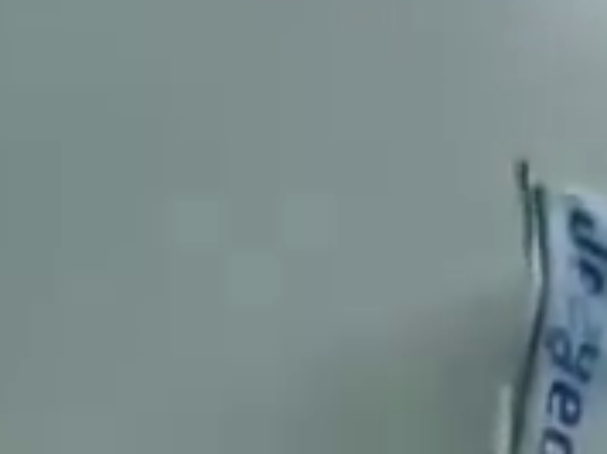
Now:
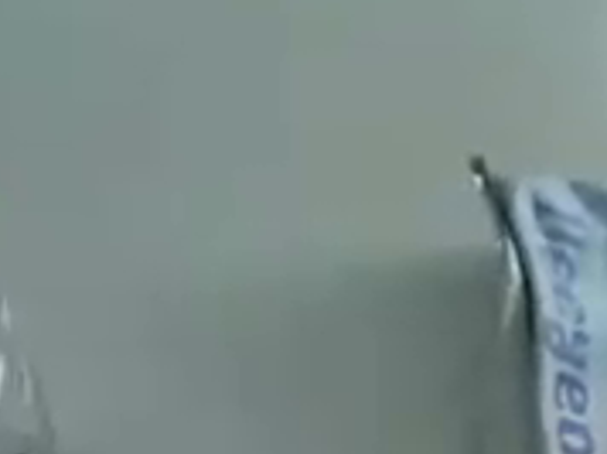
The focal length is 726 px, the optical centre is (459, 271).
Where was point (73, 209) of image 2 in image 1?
[45, 350]
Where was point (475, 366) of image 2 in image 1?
[467, 403]
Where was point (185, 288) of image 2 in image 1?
[171, 401]
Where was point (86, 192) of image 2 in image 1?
[53, 329]
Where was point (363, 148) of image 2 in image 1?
[305, 207]
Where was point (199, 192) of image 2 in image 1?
[159, 299]
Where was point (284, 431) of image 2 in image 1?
out of view
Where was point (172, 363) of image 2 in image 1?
out of view
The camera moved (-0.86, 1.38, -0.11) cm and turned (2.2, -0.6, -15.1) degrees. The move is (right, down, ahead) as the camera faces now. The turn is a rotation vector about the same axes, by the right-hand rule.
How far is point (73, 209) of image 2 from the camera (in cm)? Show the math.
Match in image 1: (45, 350)
Lens distortion: too large to triangulate
Estimated depth ≈ 16.6 cm
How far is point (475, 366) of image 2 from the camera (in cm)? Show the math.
Match in image 1: (467, 403)
Lens distortion: small
Without the rotation = (467, 403) rotated by (-2.2, 0.6, 15.1) degrees = (436, 430)
Shift in y = 430 - 366 = 64 px
Pixels from centre = 430 - 271 = 159 px
Depth = (focal length · move down - pixels from centre · move ahead) / shift = (726 · 1.38 - 159 · (-0.11)) / 64 = (1001.88 - (-17.49)) / 64 = 1019.37 / 64 = 15.9 cm
